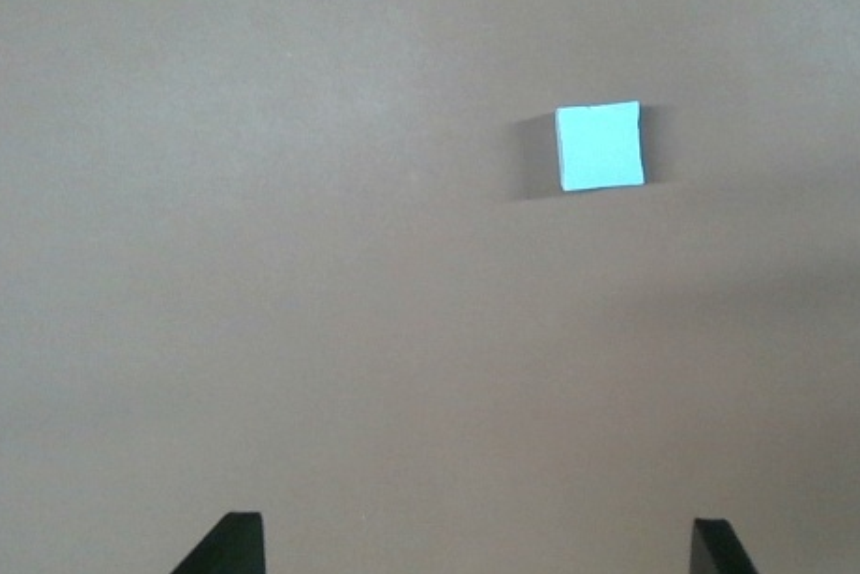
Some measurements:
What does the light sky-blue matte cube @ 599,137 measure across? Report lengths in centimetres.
5.7cm
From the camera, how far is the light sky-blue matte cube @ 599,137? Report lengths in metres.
0.525m
